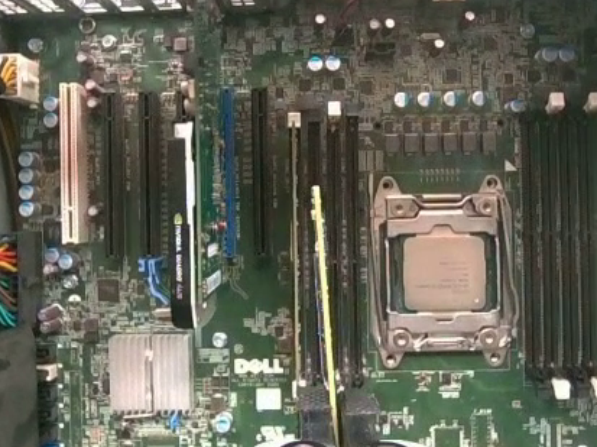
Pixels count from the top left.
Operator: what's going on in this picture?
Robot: a gripper is holding a thin memory stick over the slots of a computer board.
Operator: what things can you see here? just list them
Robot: memory stick, memory slots, processor, graphics card, heatsink, capacitors, cables, gripper
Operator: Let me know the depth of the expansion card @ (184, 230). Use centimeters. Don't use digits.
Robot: Twenty-four centimetres.
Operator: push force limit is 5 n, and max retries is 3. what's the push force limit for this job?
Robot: 5 n
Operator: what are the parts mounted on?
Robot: they're on a green circuit board inside a computer.
